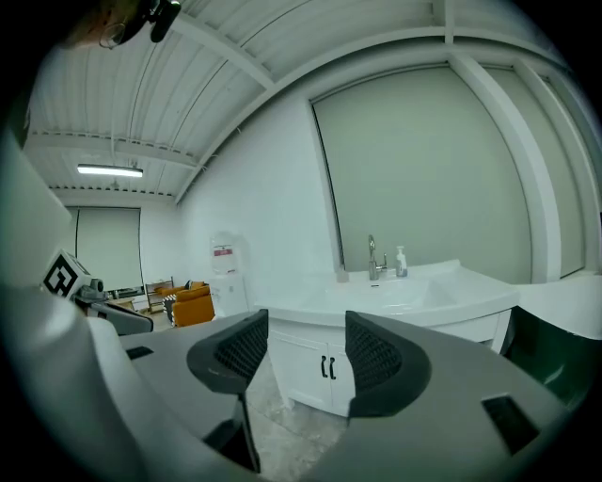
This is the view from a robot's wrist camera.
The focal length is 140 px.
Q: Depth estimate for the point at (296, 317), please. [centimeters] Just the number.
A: 49.8
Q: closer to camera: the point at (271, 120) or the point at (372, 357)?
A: point at (372, 357)
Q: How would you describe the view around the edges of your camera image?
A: Fisheye-distorted with dark corners
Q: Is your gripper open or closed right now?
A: Your gripper is open.
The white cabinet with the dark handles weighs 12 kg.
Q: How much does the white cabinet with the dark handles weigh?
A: The white cabinet weighs 12 kg.
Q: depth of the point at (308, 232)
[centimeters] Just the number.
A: 103.9
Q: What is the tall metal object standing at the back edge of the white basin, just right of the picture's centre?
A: A faucet
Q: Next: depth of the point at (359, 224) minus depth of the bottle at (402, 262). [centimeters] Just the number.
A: 32.8
